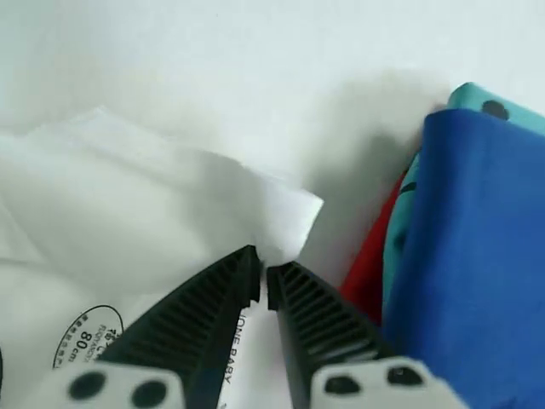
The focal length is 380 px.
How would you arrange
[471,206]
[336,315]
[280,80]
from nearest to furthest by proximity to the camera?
[336,315], [471,206], [280,80]

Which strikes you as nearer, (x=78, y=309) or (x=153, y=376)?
(x=153, y=376)

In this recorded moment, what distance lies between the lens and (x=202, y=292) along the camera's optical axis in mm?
104

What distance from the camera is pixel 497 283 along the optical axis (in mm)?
111

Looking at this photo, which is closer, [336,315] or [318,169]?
[336,315]

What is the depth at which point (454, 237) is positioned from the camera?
4.42 inches

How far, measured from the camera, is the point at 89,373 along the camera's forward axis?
2.79 inches

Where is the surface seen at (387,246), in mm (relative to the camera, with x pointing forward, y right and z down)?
(130, 36, 14)

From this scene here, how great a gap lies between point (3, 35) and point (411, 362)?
0.19m

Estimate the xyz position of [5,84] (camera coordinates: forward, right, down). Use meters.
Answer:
(0.153, -0.110, -0.048)

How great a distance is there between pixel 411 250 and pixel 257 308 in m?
0.07

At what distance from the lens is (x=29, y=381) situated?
14.0 centimetres

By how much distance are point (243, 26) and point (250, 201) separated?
0.08 meters

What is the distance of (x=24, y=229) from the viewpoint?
0.14 metres

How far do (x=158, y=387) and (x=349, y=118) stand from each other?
14.1 centimetres

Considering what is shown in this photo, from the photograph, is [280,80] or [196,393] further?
[280,80]

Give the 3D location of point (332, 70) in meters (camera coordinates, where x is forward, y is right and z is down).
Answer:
(0.179, 0.024, -0.063)

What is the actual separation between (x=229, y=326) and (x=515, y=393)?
3.08 inches

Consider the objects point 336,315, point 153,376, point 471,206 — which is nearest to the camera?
point 153,376

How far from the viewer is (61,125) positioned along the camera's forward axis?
14.9 centimetres

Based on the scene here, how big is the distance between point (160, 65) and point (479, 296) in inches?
5.84

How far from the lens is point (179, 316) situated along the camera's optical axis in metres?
0.09

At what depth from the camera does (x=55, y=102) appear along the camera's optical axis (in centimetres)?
15.5
